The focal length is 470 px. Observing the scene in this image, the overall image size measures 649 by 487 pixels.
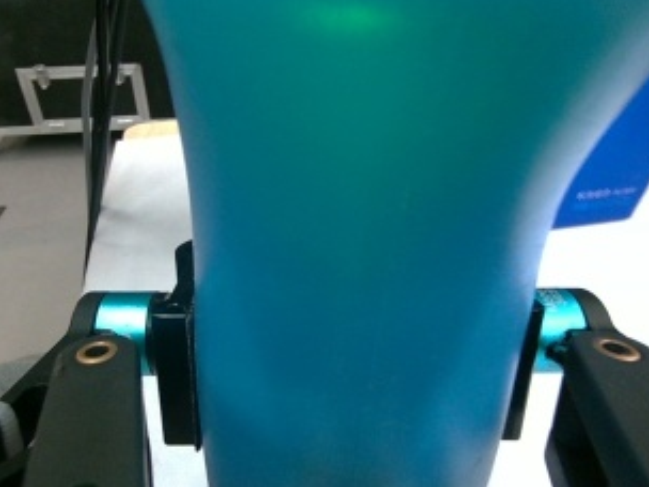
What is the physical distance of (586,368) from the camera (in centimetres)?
6.9

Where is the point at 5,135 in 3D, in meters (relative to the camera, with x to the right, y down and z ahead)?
(-1.350, -0.457, 1.820)

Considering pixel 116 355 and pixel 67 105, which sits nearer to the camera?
pixel 116 355

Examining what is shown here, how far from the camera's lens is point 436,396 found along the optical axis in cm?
6.7

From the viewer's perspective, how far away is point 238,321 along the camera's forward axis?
0.063m

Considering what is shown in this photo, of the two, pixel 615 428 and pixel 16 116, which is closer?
pixel 615 428

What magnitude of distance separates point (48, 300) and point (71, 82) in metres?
0.990

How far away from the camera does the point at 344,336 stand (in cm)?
6.0

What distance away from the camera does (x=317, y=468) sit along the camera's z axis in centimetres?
7.0

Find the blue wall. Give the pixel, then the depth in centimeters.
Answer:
[359, 248], 5.4 centimeters

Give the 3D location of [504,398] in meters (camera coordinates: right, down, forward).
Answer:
(0.029, 0.025, 0.078)

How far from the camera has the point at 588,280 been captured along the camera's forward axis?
1.013 feet

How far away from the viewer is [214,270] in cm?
6.3

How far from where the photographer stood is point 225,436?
0.075 metres

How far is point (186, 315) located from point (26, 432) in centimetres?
2.9

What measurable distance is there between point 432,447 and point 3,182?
1.940m

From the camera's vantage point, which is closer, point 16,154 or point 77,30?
point 77,30

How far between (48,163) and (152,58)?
582mm
